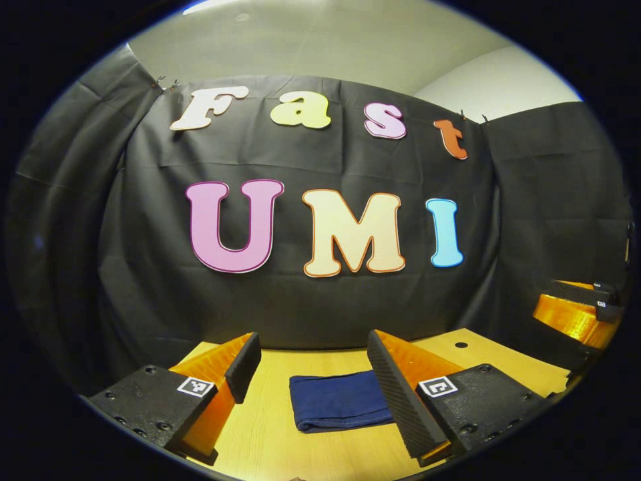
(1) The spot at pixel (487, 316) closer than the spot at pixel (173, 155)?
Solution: no
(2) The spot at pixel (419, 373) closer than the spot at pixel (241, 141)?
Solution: yes
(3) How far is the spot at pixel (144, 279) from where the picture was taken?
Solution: around 549 mm
